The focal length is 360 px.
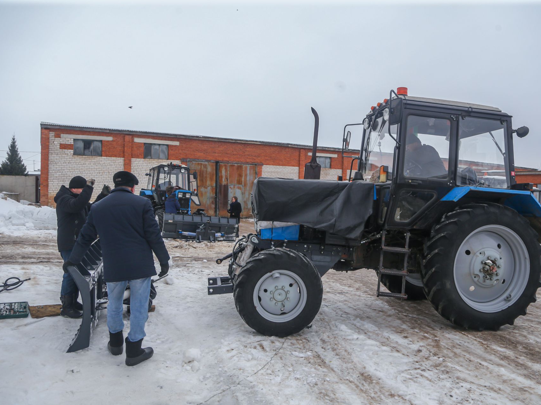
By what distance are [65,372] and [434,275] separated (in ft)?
12.1

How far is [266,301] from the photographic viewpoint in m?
3.85

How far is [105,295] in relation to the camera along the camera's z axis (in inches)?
176

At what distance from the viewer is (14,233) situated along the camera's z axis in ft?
36.0

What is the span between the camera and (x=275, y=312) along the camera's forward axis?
3.87 m

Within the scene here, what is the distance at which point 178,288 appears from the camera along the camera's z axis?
5.64 metres

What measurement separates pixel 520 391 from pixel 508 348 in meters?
0.95

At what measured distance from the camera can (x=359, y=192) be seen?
4041 millimetres

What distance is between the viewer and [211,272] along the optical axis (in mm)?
6871

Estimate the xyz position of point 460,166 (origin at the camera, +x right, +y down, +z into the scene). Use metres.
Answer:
(2.30, -0.44, 4.29)

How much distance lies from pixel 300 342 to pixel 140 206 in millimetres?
2098

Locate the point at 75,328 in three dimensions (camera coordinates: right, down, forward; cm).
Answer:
(-205, 133, 382)

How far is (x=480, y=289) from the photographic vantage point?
4.22 metres

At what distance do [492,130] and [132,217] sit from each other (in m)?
4.37

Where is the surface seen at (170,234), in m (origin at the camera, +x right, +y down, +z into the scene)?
(-2.77, 0.90, 10.03)

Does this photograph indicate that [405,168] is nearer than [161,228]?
Yes

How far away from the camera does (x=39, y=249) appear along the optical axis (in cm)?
881

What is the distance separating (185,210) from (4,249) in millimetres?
5370

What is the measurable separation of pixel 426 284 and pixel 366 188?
4.21ft

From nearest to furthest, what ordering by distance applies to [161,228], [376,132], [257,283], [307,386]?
[307,386], [257,283], [376,132], [161,228]

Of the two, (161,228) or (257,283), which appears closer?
(257,283)

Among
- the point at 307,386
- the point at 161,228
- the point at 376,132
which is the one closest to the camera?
the point at 307,386

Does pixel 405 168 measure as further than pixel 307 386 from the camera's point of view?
Yes
